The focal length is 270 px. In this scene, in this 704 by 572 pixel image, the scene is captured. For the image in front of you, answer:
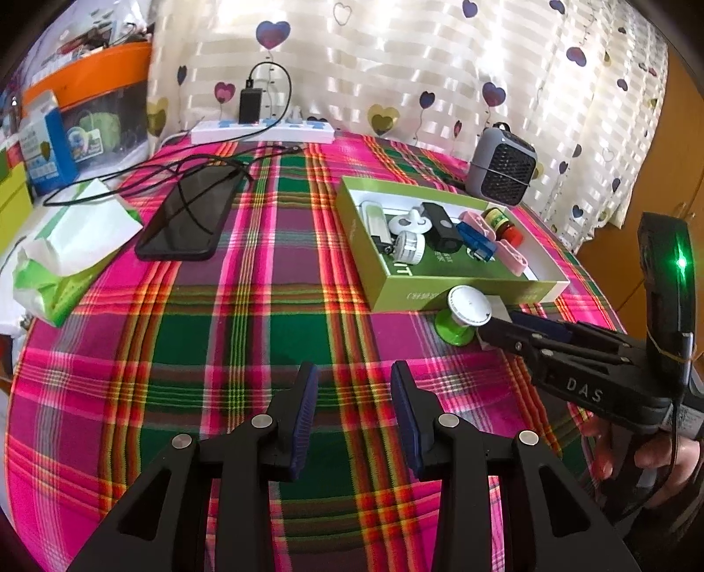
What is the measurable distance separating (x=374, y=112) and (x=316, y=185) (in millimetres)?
334

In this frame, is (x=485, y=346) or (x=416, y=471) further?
(x=485, y=346)

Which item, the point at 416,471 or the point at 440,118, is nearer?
the point at 416,471

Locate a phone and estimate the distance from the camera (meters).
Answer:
(187, 218), 0.202 meters

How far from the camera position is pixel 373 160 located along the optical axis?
40.6 cm

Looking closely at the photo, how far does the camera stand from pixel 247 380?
0.137 metres

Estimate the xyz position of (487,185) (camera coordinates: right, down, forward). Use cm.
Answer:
(21.3, -17.8, 35.9)

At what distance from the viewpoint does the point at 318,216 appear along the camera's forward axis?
0.833ft

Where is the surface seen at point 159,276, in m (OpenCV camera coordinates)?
(-0.144, -0.017, 0.166)

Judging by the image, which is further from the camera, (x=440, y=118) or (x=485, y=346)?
(x=440, y=118)

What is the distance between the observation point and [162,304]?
153mm

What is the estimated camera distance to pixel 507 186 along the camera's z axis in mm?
357

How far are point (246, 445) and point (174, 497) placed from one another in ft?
0.088

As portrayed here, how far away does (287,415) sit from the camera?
7.9cm

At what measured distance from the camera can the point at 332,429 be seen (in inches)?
5.14

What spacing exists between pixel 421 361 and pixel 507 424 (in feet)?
0.258

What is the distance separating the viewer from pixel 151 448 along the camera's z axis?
0.096 meters

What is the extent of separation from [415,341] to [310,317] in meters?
0.072
